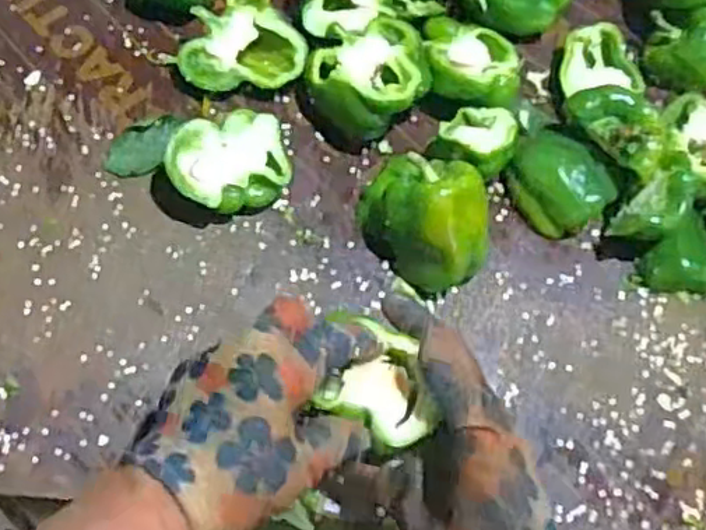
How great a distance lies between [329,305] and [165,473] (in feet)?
0.637

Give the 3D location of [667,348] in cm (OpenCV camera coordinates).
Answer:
(19.3, 4.9, 54.3)

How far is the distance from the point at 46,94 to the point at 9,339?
0.178 m

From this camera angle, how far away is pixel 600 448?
1.688 ft

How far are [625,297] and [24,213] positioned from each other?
396 mm

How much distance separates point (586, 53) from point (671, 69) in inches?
2.52

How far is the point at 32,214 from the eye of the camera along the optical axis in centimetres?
49.6

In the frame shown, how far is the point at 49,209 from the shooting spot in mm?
500

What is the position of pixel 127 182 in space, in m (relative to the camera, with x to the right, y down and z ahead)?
(-0.152, -0.055, 0.517)

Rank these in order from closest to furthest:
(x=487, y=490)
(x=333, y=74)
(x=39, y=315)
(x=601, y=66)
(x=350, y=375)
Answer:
(x=487, y=490) → (x=350, y=375) → (x=39, y=315) → (x=333, y=74) → (x=601, y=66)

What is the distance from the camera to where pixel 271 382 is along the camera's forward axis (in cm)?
36.0

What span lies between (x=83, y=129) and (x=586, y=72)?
35.8 centimetres

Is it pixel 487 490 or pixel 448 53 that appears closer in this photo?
pixel 487 490

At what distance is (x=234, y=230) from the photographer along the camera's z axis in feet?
1.703

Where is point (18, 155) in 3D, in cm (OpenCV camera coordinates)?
(-22.7, -7.3, 50.7)

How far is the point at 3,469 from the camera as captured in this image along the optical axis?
0.443 meters

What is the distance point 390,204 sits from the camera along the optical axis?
0.511 metres

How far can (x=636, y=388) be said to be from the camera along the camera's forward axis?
0.531 m

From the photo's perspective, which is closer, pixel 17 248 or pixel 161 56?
pixel 17 248

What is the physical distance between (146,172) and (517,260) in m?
0.255

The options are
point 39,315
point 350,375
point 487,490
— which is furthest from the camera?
point 39,315

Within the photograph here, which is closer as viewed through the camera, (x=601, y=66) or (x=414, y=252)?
(x=414, y=252)

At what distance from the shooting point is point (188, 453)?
350mm
